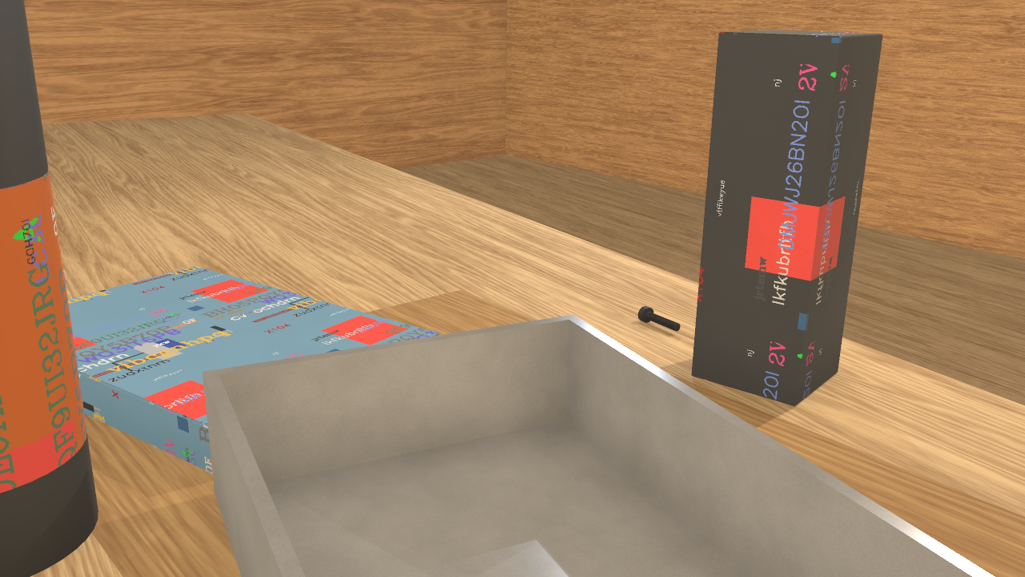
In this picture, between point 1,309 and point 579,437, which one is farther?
point 579,437

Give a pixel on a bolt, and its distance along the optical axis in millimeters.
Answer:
(651, 316), 646 millimeters

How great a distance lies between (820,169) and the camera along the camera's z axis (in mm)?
480

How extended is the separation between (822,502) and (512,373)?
188 mm

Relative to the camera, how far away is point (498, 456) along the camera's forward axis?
45.4 centimetres

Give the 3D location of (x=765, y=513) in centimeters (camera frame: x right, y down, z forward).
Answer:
(9.8, 8.7, 34.9)

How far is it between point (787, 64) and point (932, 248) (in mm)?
3021

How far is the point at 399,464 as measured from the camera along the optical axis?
1.459 feet

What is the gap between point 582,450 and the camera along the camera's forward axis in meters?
0.46

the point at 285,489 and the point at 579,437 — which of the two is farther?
the point at 579,437

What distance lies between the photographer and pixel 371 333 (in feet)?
1.82

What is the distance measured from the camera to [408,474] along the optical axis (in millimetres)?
436

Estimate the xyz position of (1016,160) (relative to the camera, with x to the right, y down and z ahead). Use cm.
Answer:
(169.7, -43.0, 303.2)

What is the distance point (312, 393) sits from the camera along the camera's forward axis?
0.42 meters

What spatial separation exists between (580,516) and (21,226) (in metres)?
0.26

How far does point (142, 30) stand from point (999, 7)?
3.13 meters

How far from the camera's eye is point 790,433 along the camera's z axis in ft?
1.60

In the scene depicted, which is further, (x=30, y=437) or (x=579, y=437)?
(x=579, y=437)
